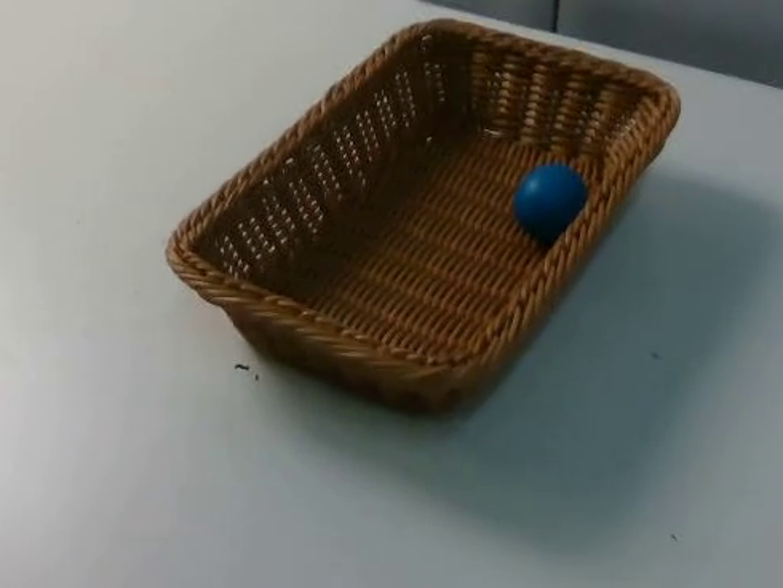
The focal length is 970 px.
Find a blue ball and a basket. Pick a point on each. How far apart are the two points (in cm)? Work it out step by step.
Blue ball: pixel (552, 192), depth ≈ 56.1 cm
Basket: pixel (366, 256), depth ≈ 58.3 cm
Offset in the image plane ≈ 11.1 cm
Depth offset = 58.3 - 56.1 = 2.2 cm
Distance = √(offset in the image plane² + depth offset²) = √(11.1² + 2.2²) = 11.3 cm
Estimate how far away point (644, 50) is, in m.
0.794
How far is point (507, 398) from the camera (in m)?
0.520
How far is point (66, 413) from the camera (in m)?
0.520
